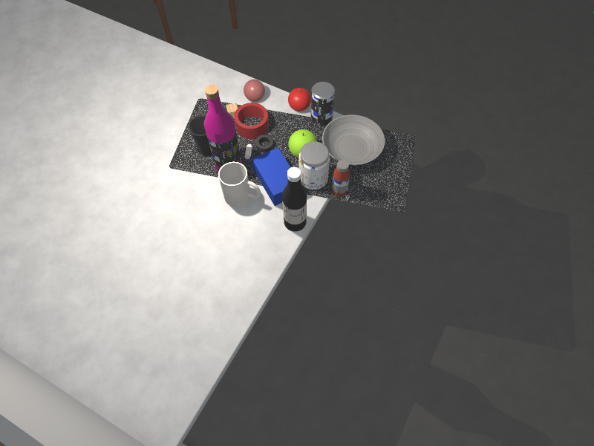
Query: The spot at 248,320 or the spot at 261,319, farther from camera?
Result: spot at 261,319
Query: Depth check: which is nearer the camera, the bowl at 353,139 or the spot at 272,297?
Result: bowl at 353,139
Query: What's the distance from my viewpoint to the bottle at 294,201, in m? Just the number.
Result: 1.13
Query: Taking depth into account, what's the distance between the spot at 261,319 and the bowl at 353,139, in m? Just the number.
Result: 0.89
Query: what's the real distance the spot at 245,125 to the bottle at 294,201
Answer in m. Just the number.
Result: 0.36
Query: Tell me how far into the scene the spot at 339,188 sits, measured from the camera. Answer in m. Just the number.
Result: 1.27
Query: Which one is farther, camera-wise: the spot at 291,215 or the spot at 245,125?
Result: spot at 245,125
Query: In this picture, how far from the camera is the spot at 329,102, in m? Just the number.
Result: 1.34
